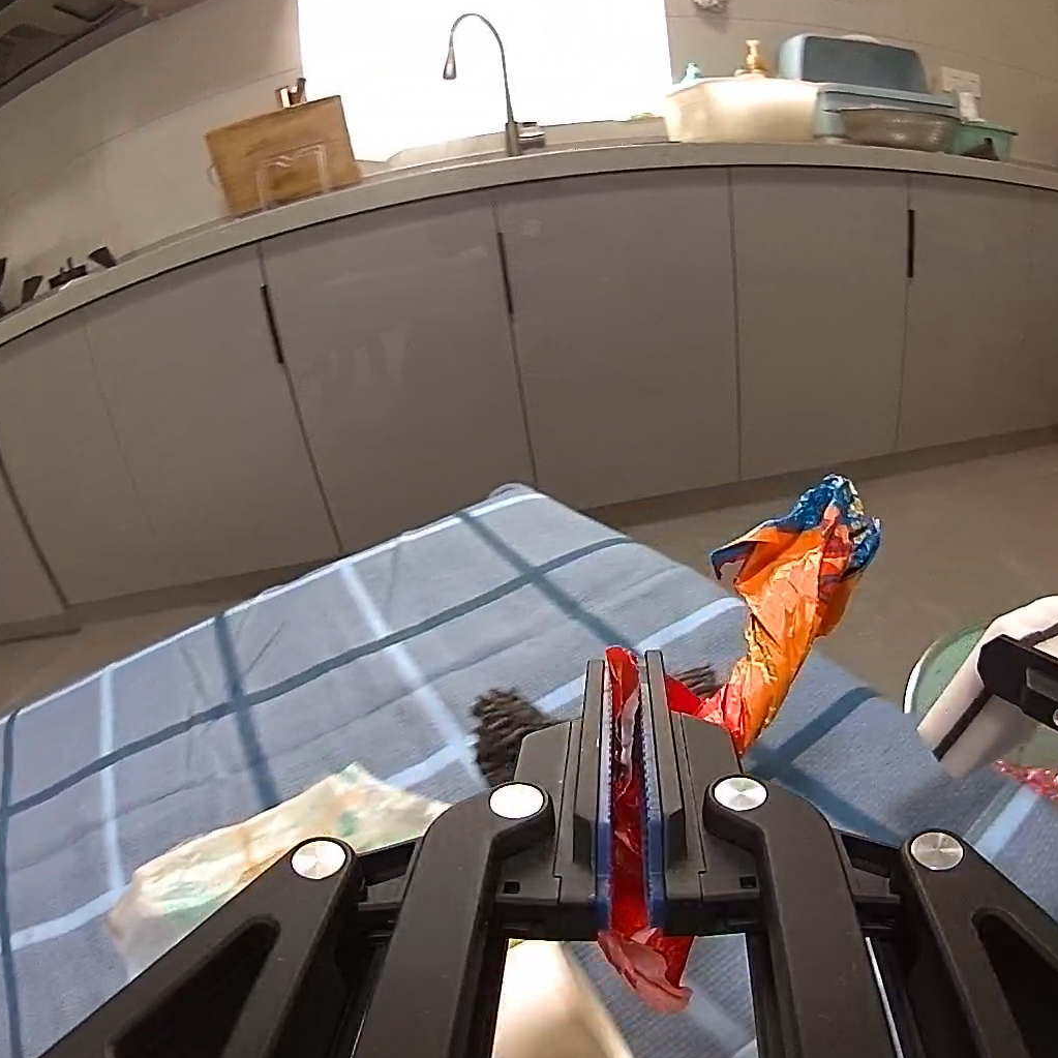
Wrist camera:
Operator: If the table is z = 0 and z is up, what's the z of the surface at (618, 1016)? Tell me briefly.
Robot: Its height is 0.0 centimetres.
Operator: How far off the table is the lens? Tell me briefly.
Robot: The camera is at 24.6 centimetres.
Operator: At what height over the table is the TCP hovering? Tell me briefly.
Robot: The tips are 15.0 centimetres up.
